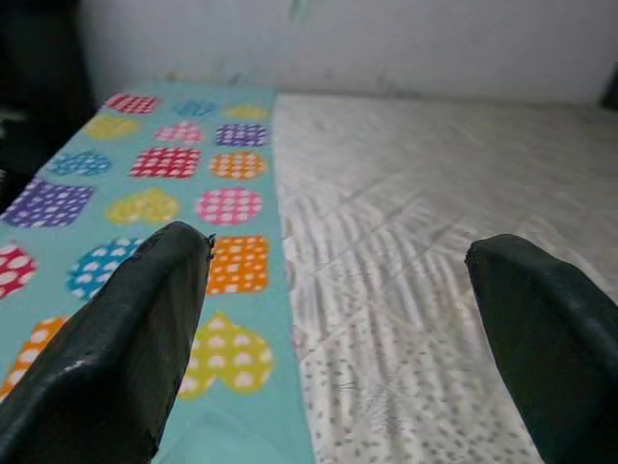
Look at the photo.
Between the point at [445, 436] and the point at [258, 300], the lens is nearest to the point at [445, 436].
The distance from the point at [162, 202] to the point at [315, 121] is 55.4 cm.
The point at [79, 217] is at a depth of 68.6 cm.
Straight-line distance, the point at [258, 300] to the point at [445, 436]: 28.0 cm.
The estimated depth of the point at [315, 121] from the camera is 113.3 cm.
